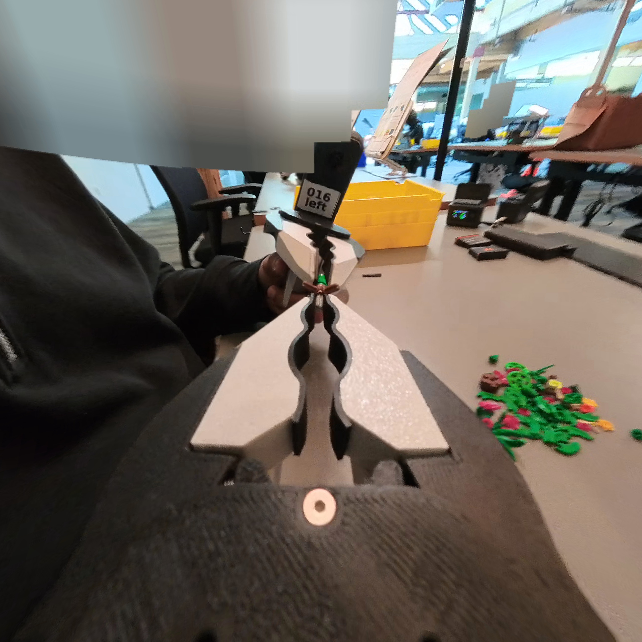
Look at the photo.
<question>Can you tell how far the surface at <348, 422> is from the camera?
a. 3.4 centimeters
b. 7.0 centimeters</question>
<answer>b</answer>
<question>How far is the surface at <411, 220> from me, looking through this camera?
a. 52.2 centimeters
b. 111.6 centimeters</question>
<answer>a</answer>
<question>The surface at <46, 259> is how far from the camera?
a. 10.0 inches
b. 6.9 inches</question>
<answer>b</answer>
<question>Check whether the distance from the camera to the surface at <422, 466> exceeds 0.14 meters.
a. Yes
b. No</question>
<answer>b</answer>
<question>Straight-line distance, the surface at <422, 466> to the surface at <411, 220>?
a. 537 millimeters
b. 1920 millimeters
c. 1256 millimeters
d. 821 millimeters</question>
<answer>a</answer>
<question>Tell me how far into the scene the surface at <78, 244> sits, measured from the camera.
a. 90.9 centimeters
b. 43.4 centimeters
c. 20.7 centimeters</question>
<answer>c</answer>
